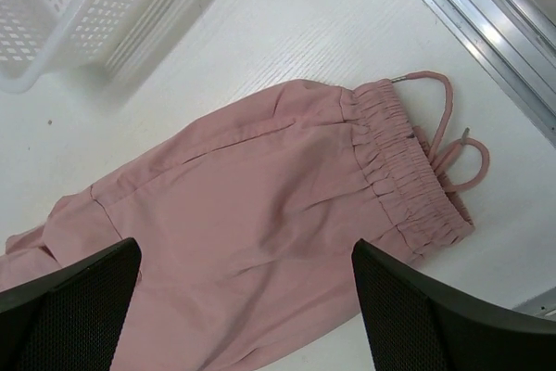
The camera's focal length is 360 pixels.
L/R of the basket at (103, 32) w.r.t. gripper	left
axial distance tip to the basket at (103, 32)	29.5 centimetres
